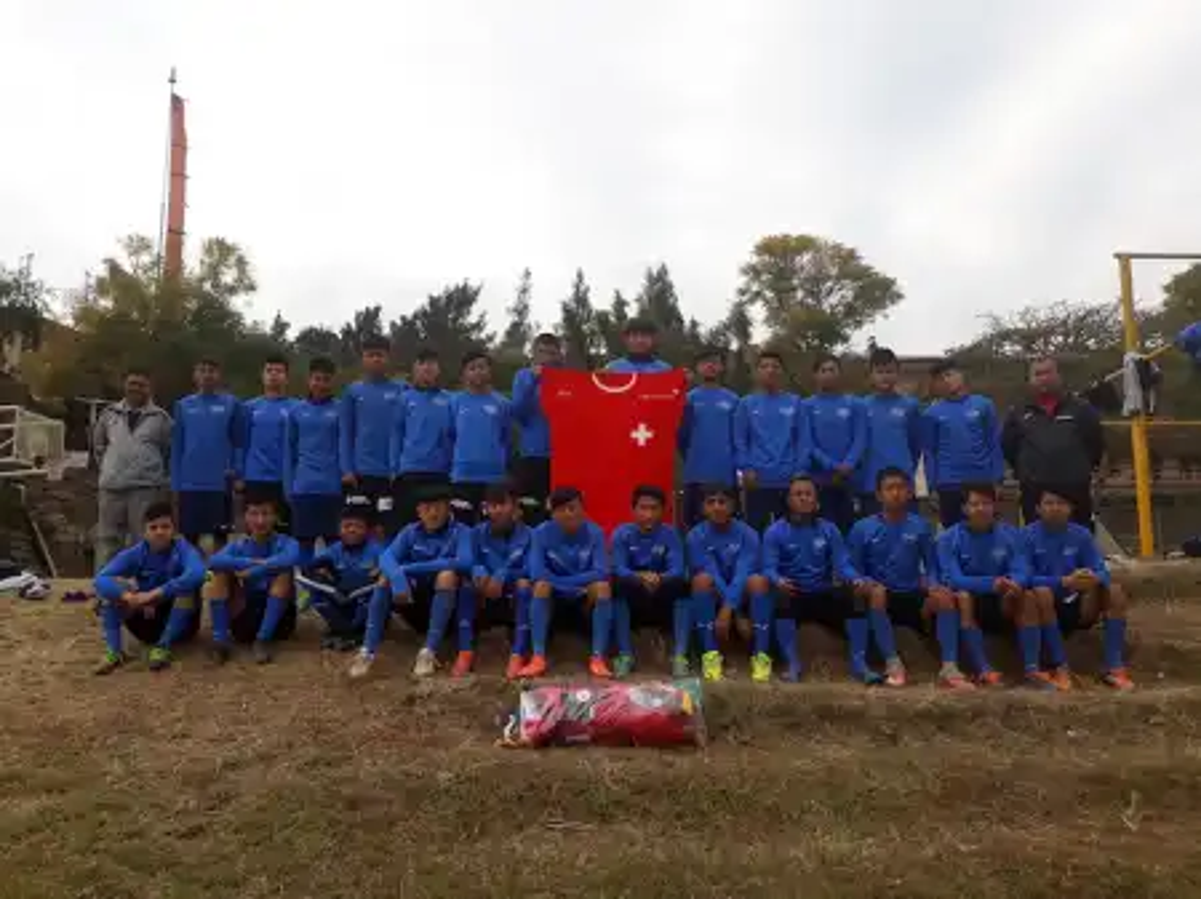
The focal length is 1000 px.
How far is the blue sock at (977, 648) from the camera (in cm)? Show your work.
Opposite edges: (969, 628), (982, 675)
Real span: about 32.8 cm
Span in pixels = sqrt((982 - 969)^2 + (675 - 628)^2) = 49 px
Depth = focal length * real span / span in pixels = 1000 * 32.8 / 49 = 669.4 cm
